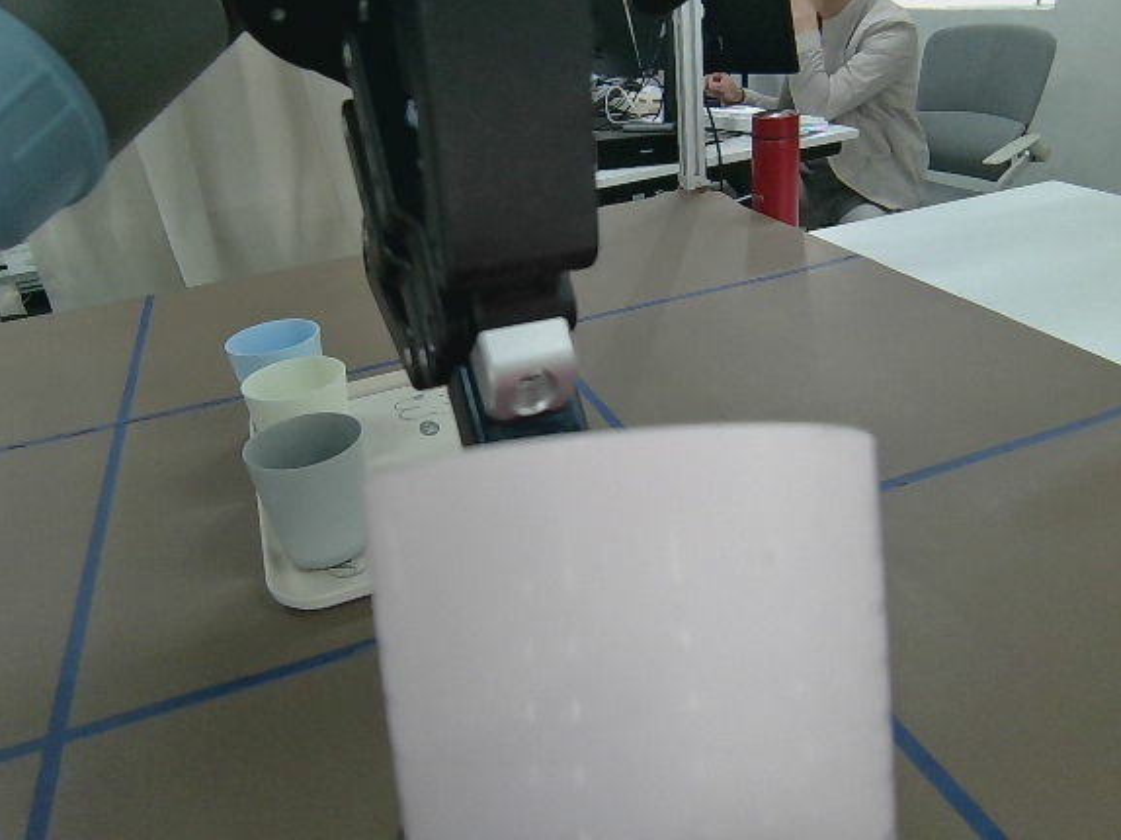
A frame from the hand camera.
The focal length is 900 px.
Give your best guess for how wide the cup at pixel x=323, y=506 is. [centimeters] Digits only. 6.6
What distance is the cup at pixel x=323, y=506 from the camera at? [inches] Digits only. 22.1
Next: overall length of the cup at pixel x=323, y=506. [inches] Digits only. 3.9
